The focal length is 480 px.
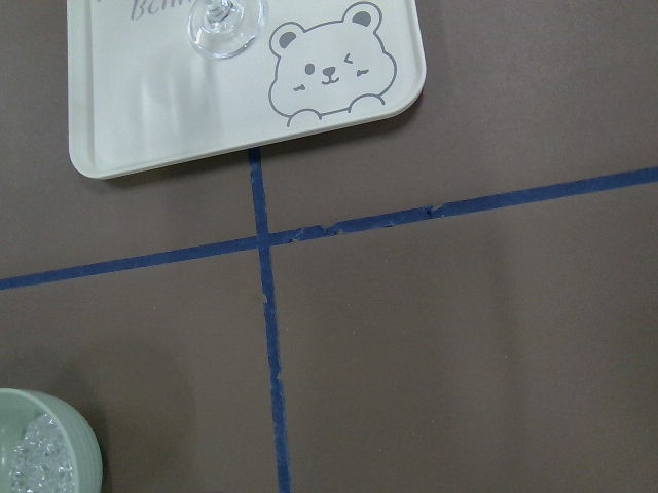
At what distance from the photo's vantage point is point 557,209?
324 mm

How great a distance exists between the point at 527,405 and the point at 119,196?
0.360 meters

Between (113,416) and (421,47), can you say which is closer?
(421,47)

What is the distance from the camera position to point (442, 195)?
0.345m

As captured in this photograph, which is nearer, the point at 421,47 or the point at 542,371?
the point at 542,371

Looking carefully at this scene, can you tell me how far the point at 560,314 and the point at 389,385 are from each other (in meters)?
0.125

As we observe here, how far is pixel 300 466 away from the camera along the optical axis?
0.343m

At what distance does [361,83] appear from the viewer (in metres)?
0.369

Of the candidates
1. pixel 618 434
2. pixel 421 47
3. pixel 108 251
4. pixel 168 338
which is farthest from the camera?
pixel 108 251

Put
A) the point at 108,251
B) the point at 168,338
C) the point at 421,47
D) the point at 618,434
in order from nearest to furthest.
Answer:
the point at 618,434
the point at 421,47
the point at 168,338
the point at 108,251

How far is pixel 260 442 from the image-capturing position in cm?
35.2

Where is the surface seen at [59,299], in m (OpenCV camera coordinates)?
(-0.236, 0.047, 0.414)

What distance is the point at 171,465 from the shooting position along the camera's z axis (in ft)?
1.204

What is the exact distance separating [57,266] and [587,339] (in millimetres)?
425

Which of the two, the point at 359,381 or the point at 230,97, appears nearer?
the point at 359,381

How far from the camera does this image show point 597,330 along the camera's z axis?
1.013ft

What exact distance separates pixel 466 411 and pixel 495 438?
0.079 ft

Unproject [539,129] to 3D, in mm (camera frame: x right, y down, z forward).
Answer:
(147, -81, 334)

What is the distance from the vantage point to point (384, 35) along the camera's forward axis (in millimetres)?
370

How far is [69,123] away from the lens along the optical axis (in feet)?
1.384

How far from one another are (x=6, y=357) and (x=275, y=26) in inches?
14.63

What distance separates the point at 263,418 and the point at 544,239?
9.38 inches

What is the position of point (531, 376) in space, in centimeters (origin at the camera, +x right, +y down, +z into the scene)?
(13.3, 8.7, 31.5)
